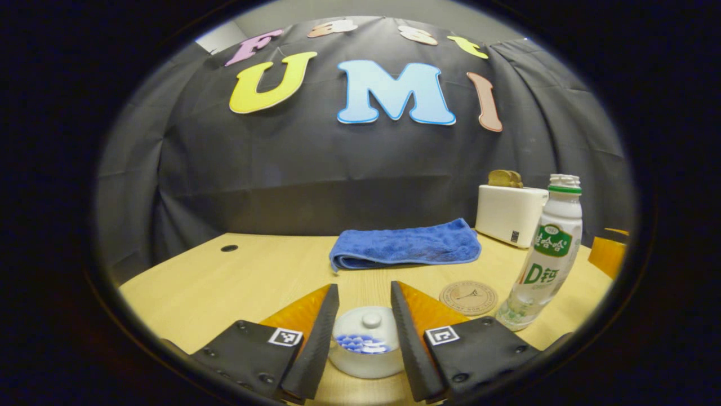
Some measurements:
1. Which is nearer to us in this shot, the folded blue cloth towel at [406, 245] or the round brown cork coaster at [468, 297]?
round brown cork coaster
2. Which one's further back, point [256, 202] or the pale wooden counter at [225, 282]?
point [256, 202]
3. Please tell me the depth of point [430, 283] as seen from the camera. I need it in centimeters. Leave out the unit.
28.7
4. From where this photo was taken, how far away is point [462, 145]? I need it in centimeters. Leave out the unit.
54.7
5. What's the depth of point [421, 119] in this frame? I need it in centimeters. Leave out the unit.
52.5
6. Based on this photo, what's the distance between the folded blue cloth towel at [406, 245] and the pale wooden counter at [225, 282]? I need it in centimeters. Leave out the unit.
41.9
